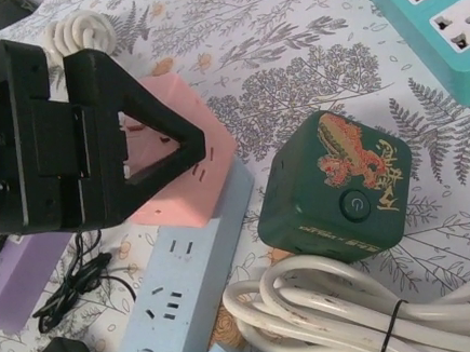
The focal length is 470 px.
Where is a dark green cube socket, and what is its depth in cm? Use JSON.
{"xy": [338, 184], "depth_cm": 20.6}
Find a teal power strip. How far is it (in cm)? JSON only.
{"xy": [466, 27], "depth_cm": 25.5}
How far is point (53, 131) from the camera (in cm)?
16.1
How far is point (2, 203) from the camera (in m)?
0.162
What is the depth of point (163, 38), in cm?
42.1
